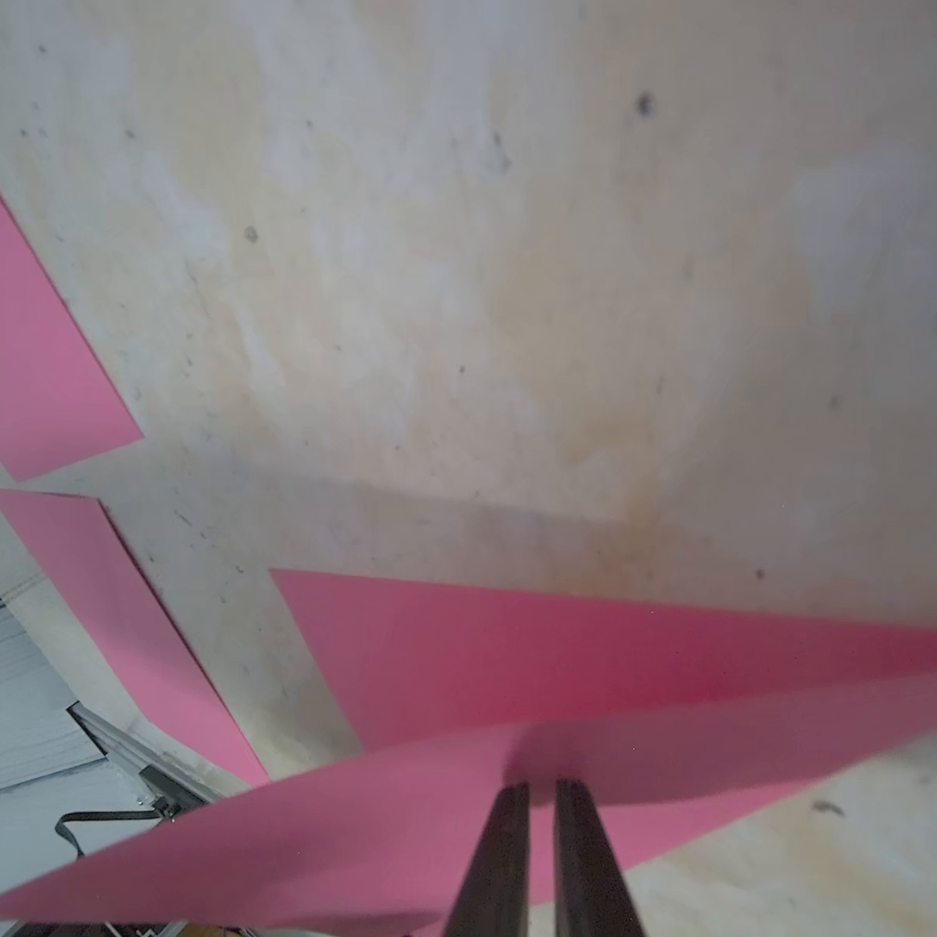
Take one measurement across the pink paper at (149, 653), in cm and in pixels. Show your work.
Real span ~ 18.8 cm
Edges: (41, 493), (229, 771)
Span in the image = sqrt((229 - 41)**2 + (771 - 493)**2) = 336 px
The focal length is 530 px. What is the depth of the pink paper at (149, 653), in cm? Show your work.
Depth = focal length * real span / span in the image = 530 * 18.8 / 336 = 29.7 cm
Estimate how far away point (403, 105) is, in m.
0.07
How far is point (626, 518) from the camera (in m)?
0.09
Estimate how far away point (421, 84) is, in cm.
7.2
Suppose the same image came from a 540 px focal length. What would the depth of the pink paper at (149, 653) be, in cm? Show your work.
Depth = focal length * real span / span in the image = 540 * 18.8 / 336 = 30.2 cm
